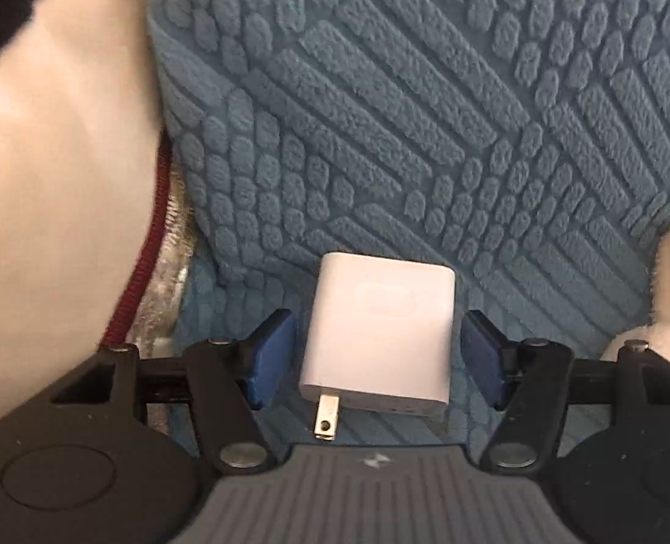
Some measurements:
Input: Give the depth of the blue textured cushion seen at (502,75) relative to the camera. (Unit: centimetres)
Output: 10.9 centimetres
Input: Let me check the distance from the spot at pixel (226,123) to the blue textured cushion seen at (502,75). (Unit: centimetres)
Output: 8.0 centimetres
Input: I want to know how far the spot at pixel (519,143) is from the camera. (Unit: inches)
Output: 5.0 inches
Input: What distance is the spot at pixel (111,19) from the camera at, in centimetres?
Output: 9.4 centimetres
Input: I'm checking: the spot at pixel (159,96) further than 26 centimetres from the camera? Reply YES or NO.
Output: NO
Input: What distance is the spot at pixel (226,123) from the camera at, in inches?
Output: 4.9 inches
